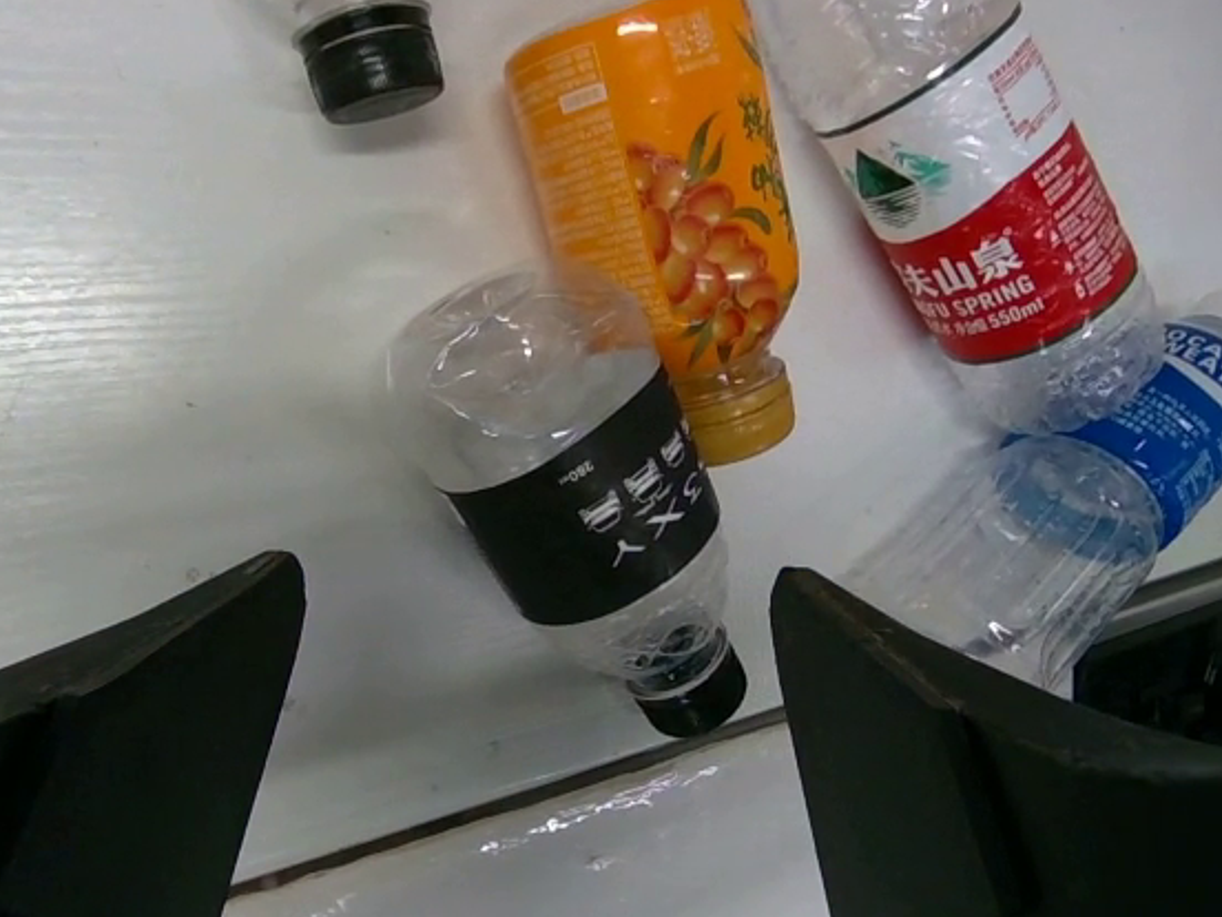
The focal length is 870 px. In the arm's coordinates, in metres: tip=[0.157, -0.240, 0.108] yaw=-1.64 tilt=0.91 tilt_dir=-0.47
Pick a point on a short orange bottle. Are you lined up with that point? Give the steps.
Short orange bottle: at (665, 191)
Spot straight below the gripper: (385, 525)
Offset right in the picture ≈ 0.050 m
Offset up in the picture ≈ 0.081 m
Picture right, in the arm's axes = (cos(yaw), sin(yaw)) = (cos(-1.64), sin(-1.64)) = (-0.069, -0.998)
Picture up, in the arm's axes = (-sin(yaw), cos(yaw)) = (0.998, -0.069)
Move = offset right · picture right + offset up · picture up = 0.050 · (-0.069, -0.998) + 0.081 · (0.998, -0.069) = (0.077, -0.055) m
Goal = tip + move = (0.157, -0.240) + (0.077, -0.055) = (0.234, -0.295) m
Distance to move = √(0.077² + (-0.055)²) = 0.095 m
Lined up (within 0.02 m)? 0.095 ≥ 0.02, so no
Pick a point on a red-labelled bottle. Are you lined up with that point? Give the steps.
Red-labelled bottle: at (966, 169)
Spot straight below the gripper: (385, 525)
Offset right in the picture ≈ 0.150 m
Offset up in the picture ≈ 0.101 m
Picture right, in the arm's axes = (cos(yaw), sin(yaw)) = (cos(-1.64), sin(-1.64)) = (-0.069, -0.998)
Picture up, in the arm's axes = (-sin(yaw), cos(yaw)) = (0.998, -0.069)
Move = offset right · picture right + offset up · picture up = 0.150 · (-0.069, -0.998) + 0.101 · (0.998, -0.069) = (0.090, -0.157) m
Goal = tip + move = (0.157, -0.240) + (0.090, -0.157) = (0.247, -0.397) m
Distance to move = √(0.090² + (-0.157)²) = 0.181 m
Lined up (within 0.02 m)? 0.181 ≥ 0.02, so no
